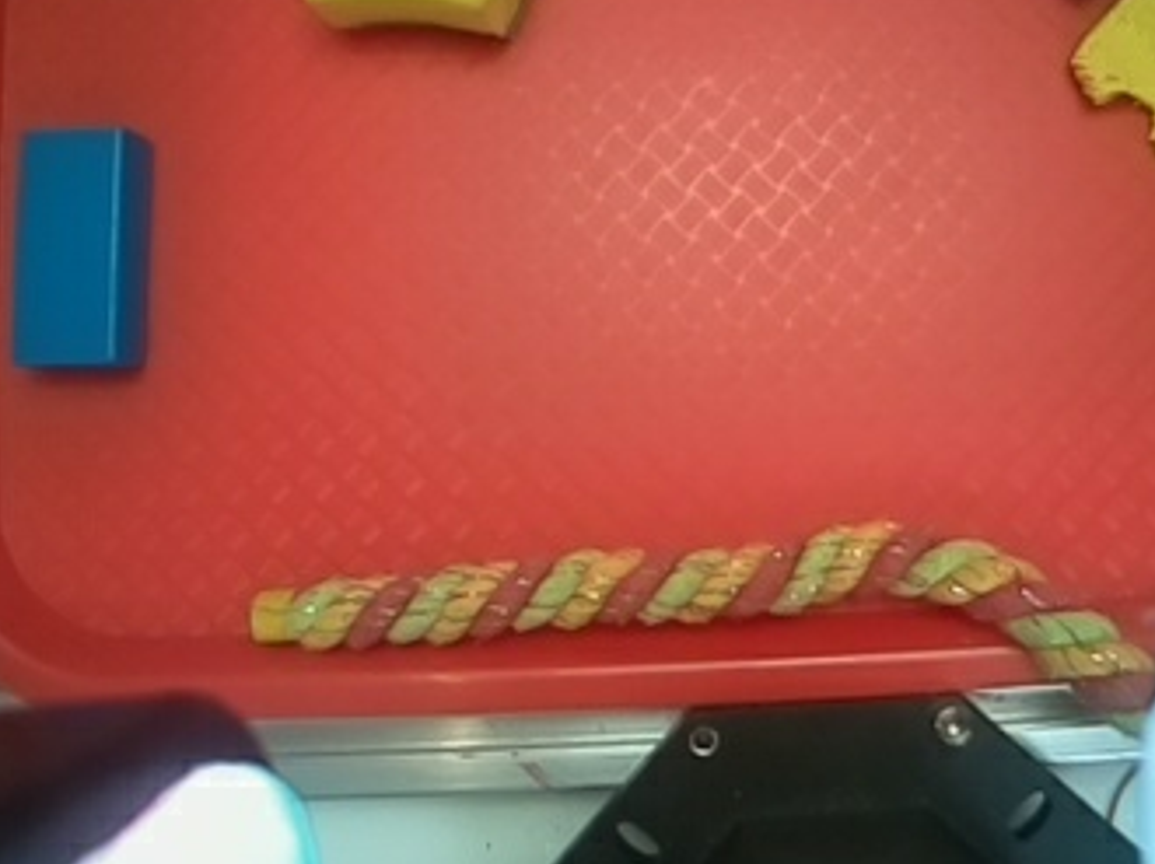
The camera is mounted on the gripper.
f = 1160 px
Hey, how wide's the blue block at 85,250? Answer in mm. 35 mm
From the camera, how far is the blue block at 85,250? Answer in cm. 29 cm
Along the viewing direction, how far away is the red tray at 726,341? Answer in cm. 31 cm
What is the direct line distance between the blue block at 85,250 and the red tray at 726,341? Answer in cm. 17 cm
